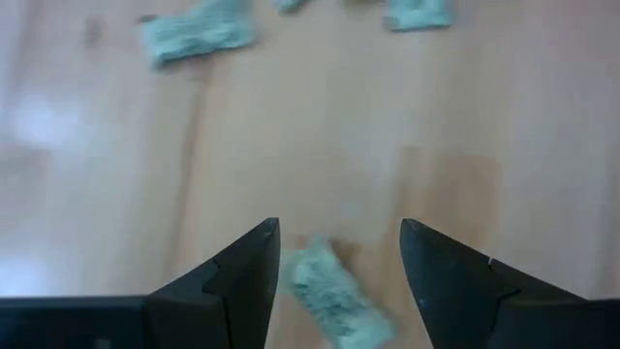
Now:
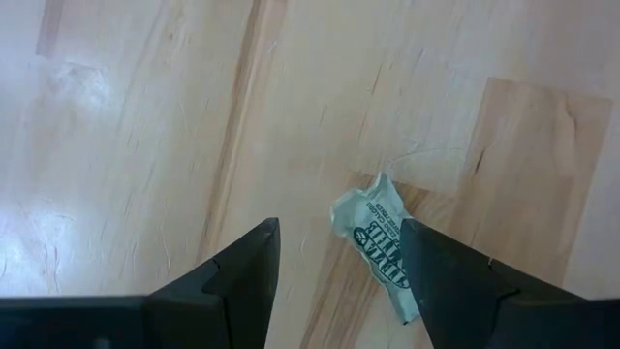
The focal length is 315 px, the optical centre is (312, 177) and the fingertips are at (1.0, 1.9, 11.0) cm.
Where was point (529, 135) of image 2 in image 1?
[437, 192]
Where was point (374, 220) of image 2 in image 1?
[314, 277]
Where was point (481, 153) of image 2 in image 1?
[402, 210]
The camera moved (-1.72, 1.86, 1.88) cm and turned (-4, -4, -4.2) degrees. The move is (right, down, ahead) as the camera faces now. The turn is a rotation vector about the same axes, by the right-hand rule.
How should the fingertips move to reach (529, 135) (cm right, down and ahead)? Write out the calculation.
Same point in image 1: (437, 192)
Lens distortion: small
With the camera's turn undone = (437, 192) rotated by (4, 4, 4.2) degrees = (462, 180)
Parallax in x = 462 - 529 = -67 px
Pixels from centre = 462 - 312 = 150 px
Depth = (focal length * move right - pixels from centre * move ahead) / parallax = (315 * (-1.72) - 150 * 1.88) / (-67) = (-541.8 - 282) / (-67) = -823.8 / (-67) = 12.3 cm
Right of the camera = (x - centre x) * depth / focal length = (529 - 312) * 12.3 / 315 = 8.5 cm
Down from the camera = (y - centre y) * depth / focal length = (135 - 177) * 12.3 / 315 = -1.6 cm
Offset = (right, down, depth) - fingertips = (8.5, -1.6, 12.3) - (1.0, 1.9, 11.0) = (7.5, -3.5, 1.3) cm
If I closed now, would that point be between the fingertips? no
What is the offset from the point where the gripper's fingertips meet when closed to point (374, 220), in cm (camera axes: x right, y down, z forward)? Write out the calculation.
Same point in image 1: (314, 277)
Lens distortion: small
With the camera's turn undone = (314, 277) rotated by (4, 4, 4.2) degrees = (329, 254)
Parallax in x = 329 - 374 = -45 px
Pixels from centre = 329 - 312 = 17 px
Depth = (focal length * move right - pixels from centre * move ahead) / parallax = (315 * (-1.72) - 17 * 1.88) / (-45) = (-541.8 - 31.96) / (-45) = -573.76 / (-45) = 12.8 cm
Right of the camera = (x - centre x) * depth / focal length = (374 - 312) * 12.8 / 315 = 2.5 cm
Down from the camera = (y - centre y) * depth / focal length = (220 - 177) * 12.8 / 315 = 1.7 cm
Offset = (right, down, depth) - fingertips = (2.5, 1.7, 12.8) - (1.0, 1.9, 11.0) = (1.5, -0.2, 1.8) cm
If I closed now, would that point be between the fingertips? no
